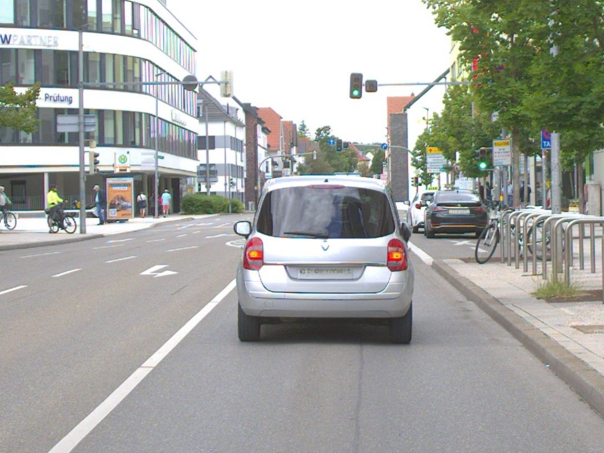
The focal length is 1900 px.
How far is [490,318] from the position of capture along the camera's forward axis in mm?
21990

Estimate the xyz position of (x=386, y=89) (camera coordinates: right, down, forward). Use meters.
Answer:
(3.39, -5.47, 76.31)

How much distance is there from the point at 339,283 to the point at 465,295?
9.54m

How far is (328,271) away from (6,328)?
5023mm

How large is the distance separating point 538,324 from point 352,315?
295cm

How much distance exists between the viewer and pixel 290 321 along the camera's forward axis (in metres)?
17.1

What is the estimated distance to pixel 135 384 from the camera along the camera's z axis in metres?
14.6

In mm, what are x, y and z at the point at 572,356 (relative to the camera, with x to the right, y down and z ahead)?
(2239, 1065, 15718)

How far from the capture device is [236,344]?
18145mm

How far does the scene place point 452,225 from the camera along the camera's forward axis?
55.4 m

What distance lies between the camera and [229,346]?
17958mm

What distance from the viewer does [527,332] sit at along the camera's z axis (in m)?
19.2

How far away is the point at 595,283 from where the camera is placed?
1042 inches

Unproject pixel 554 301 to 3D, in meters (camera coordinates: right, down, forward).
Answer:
(3.00, 0.88, 22.55)

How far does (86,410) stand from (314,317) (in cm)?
444

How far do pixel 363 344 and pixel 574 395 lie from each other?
14.8ft

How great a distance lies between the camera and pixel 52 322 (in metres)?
21.6

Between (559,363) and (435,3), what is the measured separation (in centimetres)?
1877
